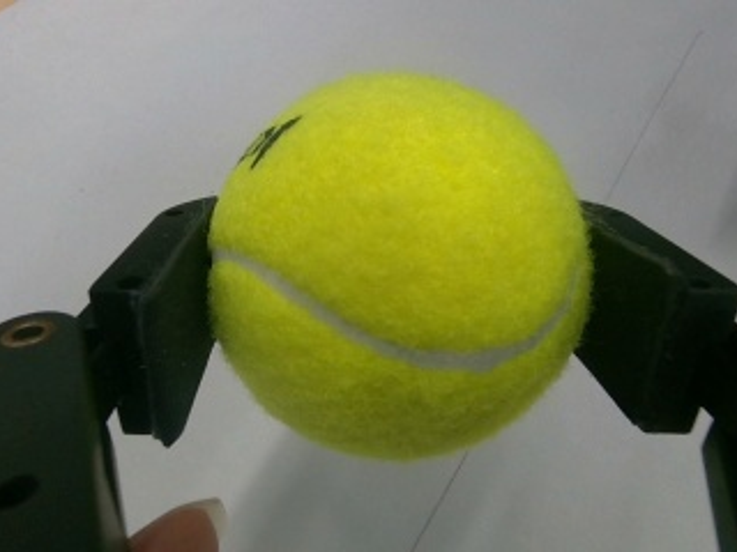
Please compare the yellow tennis ball @ [397, 263] and the point at [549, 67] and say which is nearer to the camera. Answer in a sentence.
The yellow tennis ball @ [397, 263] is closest.

Please compare the point at [519, 74] and the point at [114, 136] and say which is nearer to the camera. Answer in a sentence.
The point at [114, 136] is closest.

Please compare the point at [187, 396] and the point at [533, 67] and say which is nearer to the camera. Answer in a sentence.
The point at [187, 396] is closest.

Please compare the point at [51, 40] and the point at [441, 330] and say which is nearer to the camera. Answer in a sentence.
The point at [441, 330] is closest.

Q: distance between the yellow tennis ball @ [397, 263] and the point at [187, 396]? Report lengths in mm. Tell me briefly.
Just about 46 millimeters.

How distant is the point at [519, 74] from the point at [441, 330]? Report lengths in mm. Answer in a sentence.
I get 239 millimeters.

From the point at [114, 136], how far is the point at [533, 67]? Report lengths in mm. Tell me briefly.
Approximately 217 millimeters.

